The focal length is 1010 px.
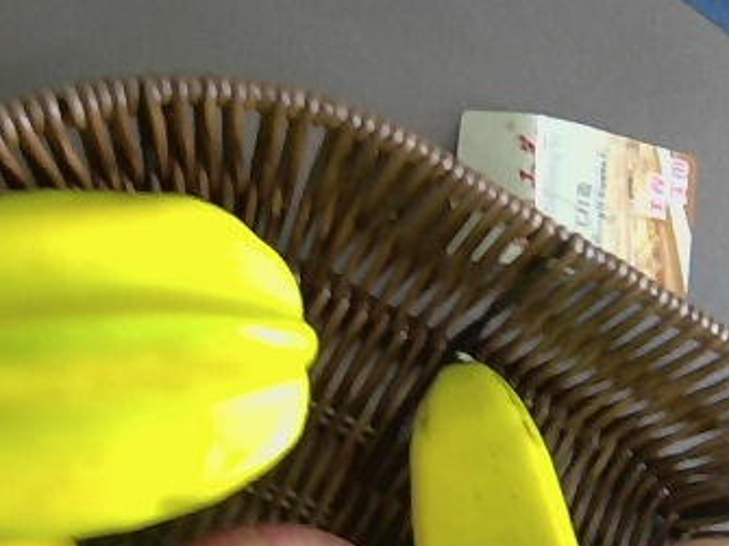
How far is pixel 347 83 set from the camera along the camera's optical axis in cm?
27.0

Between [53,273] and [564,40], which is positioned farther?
[564,40]

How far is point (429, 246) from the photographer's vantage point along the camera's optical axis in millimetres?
245

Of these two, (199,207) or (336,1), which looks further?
(336,1)

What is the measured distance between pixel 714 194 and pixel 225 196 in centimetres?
14.5

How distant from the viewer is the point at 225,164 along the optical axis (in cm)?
23.5

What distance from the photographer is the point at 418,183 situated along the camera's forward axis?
23.2 centimetres

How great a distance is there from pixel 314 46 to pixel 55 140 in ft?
0.263

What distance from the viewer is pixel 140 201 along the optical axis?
0.701ft

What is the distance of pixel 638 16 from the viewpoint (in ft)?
0.945

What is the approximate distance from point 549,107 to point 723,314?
8.0 centimetres

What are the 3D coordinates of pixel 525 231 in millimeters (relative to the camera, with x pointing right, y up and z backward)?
(37, 10, -234)

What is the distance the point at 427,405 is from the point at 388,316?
1.13 inches

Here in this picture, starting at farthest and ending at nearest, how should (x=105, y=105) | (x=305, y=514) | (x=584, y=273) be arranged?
(x=305, y=514), (x=584, y=273), (x=105, y=105)

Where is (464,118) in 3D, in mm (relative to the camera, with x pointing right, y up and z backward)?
(27, 42, -277)

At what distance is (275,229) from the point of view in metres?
0.248

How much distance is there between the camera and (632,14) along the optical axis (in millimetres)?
287

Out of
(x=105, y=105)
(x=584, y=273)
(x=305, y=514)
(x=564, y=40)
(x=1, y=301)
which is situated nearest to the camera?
(x=1, y=301)

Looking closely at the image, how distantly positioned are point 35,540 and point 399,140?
0.372ft

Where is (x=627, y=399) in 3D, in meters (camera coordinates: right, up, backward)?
(0.070, -0.034, -0.266)

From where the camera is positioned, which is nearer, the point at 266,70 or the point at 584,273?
the point at 584,273

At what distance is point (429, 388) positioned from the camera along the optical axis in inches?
9.83

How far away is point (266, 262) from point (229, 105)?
0.035 meters
